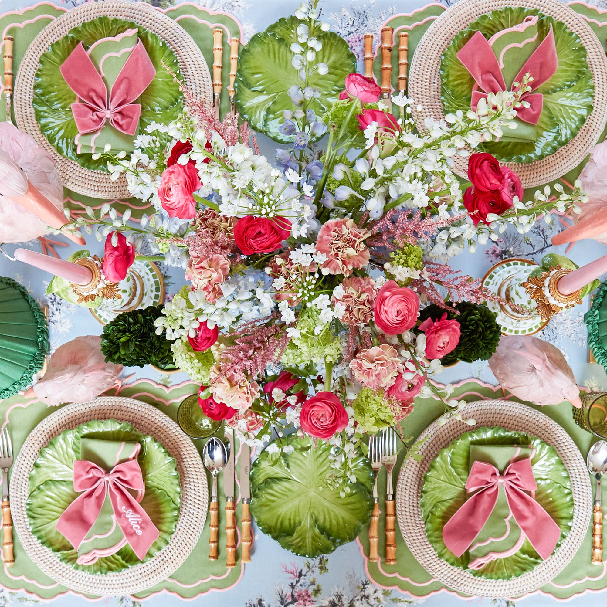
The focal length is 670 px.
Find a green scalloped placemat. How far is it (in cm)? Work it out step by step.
Location: (406, 561)
Edges: (358, 536), (584, 456)
Size in pixels = √((584 − 358)² + (536 − 456)²) = 240 px
Physical size ≈ 41.1 cm
Depth = focal length × physical size ÷ size in pixels = 670 × 41.1 ÷ 240 = 114.7 cm
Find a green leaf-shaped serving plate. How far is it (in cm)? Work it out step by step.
Location: (63, 96)
Edges: (34, 110), (176, 58)
Size in pixels = √((176 − 34)² + (110 − 58)²) = 151 px
Physical size ≈ 25.6 cm
Depth = focal length × physical size ÷ size in pixels = 670 × 25.6 ÷ 151 = 113.6 cm
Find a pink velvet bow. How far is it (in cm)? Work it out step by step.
Location: (487, 502)
Edges: (459, 508), (549, 514)
Size in pixels = √((549 − 459)² + (514 − 508)²) = 90 px
Physical size ≈ 14.8 cm
Depth = focal length × physical size ÷ size in pixels = 670 × 14.8 ÷ 90 = 110.2 cm
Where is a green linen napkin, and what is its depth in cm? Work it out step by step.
Location: (109, 72)
Edges: (102, 151), (115, 35)
Size in pixels = √((115 − 102)² + (151 − 35)²) = 117 px
Physical size ≈ 19.4 cm
Depth = focal length × physical size ÷ size in pixels = 670 × 19.4 ÷ 117 = 111.1 cm
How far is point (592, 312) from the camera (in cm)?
112.9
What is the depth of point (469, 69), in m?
1.096
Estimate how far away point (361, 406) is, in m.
0.843
